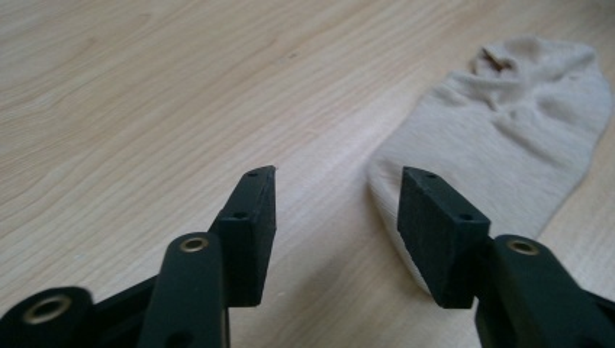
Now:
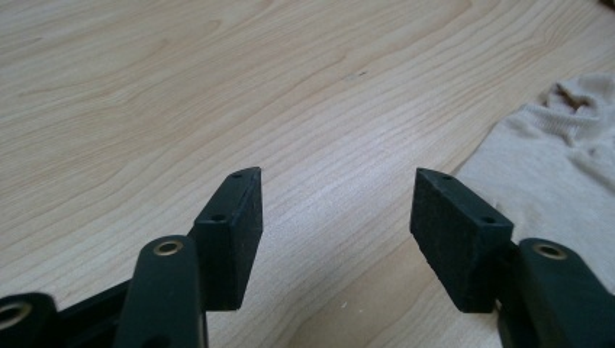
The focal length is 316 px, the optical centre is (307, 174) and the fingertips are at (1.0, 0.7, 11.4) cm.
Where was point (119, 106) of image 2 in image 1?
[43, 111]
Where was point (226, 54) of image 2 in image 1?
[156, 48]
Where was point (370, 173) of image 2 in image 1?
[295, 156]
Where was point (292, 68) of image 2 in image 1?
[222, 57]
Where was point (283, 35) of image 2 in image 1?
[214, 23]
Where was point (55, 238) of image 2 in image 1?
out of view
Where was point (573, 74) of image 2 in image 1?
[501, 37]
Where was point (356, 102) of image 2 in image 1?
[285, 86]
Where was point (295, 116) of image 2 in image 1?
[223, 106]
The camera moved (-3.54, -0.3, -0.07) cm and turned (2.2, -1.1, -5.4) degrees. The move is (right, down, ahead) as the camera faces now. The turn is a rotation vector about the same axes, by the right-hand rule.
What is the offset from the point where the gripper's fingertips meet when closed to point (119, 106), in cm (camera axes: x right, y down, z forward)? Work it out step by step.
Match in image 1: (43, 111)
Lens distortion: small
Without the rotation = (43, 111) rotated by (-2.2, 1.1, 5.4) degrees = (62, 101)
Shift in x = 62 - 119 = -57 px
Pixels from centre = 62 - 307 = -245 px
Depth = (focal length × move right - pixels from centre × move ahead) / shift = (316 × (-3.54) - (-245) × (-0.07)) / (-57) = (-1118.64 - 17.15) / (-57) = -1135.79 / (-57) = 19.9 cm
Right of the camera = (x - centre x) × depth / focal length = (119 - 307) × 19.9 / 316 = -11.8 cm
Down from the camera = (y - centre y) × depth / focal length = (106 - 174) × 19.9 / 316 = -4.3 cm
Offset = (right, down, depth) - fingertips = (-11.8, -4.3, 19.9) - (1.0, 0.7, 11.4) = (-12.8, -5.0, 8.5) cm
Would closing now pinch that exact spot? no
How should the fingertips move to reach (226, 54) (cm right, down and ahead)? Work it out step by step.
Match in image 1: (156, 48)
Lens distortion: small
Without the rotation = (156, 48) rotated by (-2.2, 1.1, 5.4) degrees = (177, 50)
Shift in x = 177 - 226 = -49 px
Pixels from centre = 177 - 307 = -130 px
Depth = (focal length × move right - pixels from centre × move ahead) / shift = (316 × (-3.54) - (-130) × (-0.07)) / (-49) = (-1118.64 - 9.1) / (-49) = -1127.74 / (-49) = 23.0 cm
Right of the camera = (x - centre x) × depth / focal length = (226 - 307) × 23.0 / 316 = -5.9 cm
Down from the camera = (y - centre y) × depth / focal length = (54 - 174) × 23.0 / 316 = -8.7 cm
Offset = (right, down, depth) - fingertips = (-5.9, -8.7, 23.0) - (1.0, 0.7, 11.4) = (-6.9, -9.4, 11.6) cm
Would closing now pinch that exact spot? no
